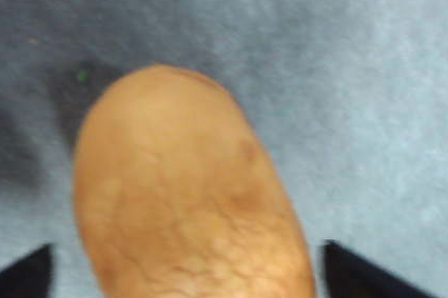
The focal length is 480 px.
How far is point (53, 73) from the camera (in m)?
0.148
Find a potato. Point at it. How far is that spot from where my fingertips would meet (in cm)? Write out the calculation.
Where the fingertips would meet: at (187, 258), depth ≈ 13.3 cm
Potato: at (193, 236), depth ≈ 10.8 cm
Ahead = object depth − fingertip depth = 10.8 − 13.3 = -2.5 cm
Right of the fingertips ≈ 0.1 cm
Down from the fingertips ≈ -1.0 cm
Total distance = √(ahead² + right² + down²) = √((-2.5)² + 0.1² + (-1.0)²) = 2.7 cm
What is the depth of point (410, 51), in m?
0.173
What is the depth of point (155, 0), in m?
0.150
